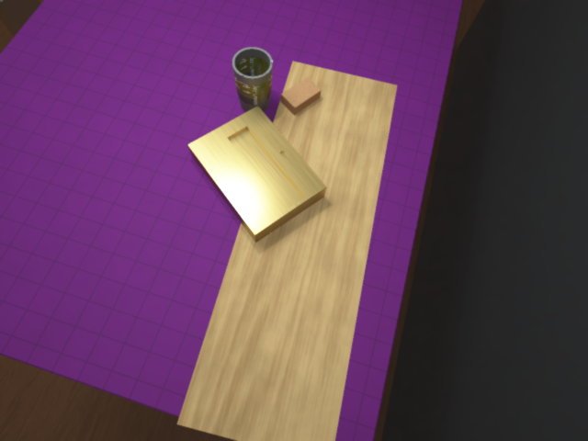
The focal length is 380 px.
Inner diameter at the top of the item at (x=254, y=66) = 55 millimetres
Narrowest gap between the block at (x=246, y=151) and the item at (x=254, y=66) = 6 millimetres
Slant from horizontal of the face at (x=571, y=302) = 90 deg
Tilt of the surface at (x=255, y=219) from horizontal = 0 deg
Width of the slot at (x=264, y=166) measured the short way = 38 millimetres
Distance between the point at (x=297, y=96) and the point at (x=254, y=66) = 87 millimetres
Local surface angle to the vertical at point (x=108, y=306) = 90 deg
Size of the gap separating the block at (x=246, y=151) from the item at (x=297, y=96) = 53 millimetres
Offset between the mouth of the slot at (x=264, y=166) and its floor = 8 millimetres
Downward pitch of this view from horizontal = 68 deg
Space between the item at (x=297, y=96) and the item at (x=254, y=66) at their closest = 18 millimetres
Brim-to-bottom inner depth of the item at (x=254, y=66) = 92 millimetres
